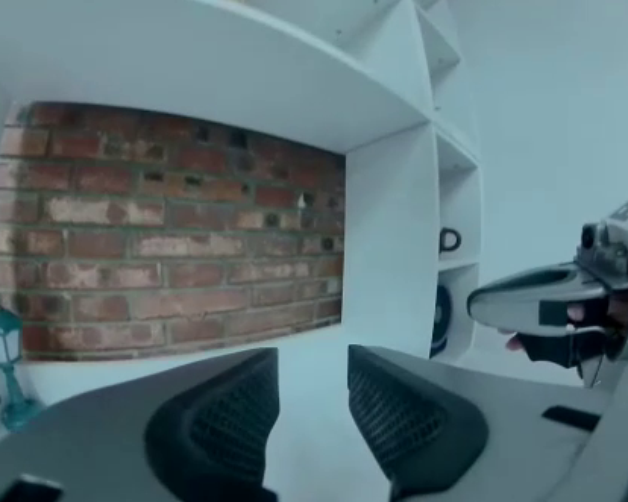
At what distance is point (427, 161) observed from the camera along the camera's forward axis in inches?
14.85

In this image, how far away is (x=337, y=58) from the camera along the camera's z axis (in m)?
0.231

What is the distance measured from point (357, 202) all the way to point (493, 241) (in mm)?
414

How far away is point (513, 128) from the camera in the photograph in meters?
0.484

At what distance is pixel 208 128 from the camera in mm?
443

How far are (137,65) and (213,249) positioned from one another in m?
0.365

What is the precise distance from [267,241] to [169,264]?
0.229 metres

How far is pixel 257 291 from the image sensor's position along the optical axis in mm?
544

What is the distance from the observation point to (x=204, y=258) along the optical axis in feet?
1.537

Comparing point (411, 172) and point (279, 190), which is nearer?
point (411, 172)

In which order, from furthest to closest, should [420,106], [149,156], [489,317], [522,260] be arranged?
1. [522,260]
2. [149,156]
3. [420,106]
4. [489,317]

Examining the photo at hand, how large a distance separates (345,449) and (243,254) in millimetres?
429

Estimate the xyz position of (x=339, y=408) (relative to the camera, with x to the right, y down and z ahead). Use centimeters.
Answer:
(4.6, 29.7, 38.6)

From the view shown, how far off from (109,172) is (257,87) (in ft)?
1.084

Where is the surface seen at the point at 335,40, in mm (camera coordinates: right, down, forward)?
(62, -587, 494)

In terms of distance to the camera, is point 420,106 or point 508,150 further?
point 508,150

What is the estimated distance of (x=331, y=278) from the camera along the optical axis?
0.680m

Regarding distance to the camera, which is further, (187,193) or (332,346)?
(332,346)

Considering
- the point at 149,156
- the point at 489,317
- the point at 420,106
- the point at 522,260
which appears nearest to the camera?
the point at 489,317

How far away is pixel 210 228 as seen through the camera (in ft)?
1.547

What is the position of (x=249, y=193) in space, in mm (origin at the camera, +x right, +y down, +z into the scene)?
(-152, -135, 516)

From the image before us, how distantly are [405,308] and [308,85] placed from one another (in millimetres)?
425

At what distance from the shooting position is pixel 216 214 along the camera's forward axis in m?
0.477
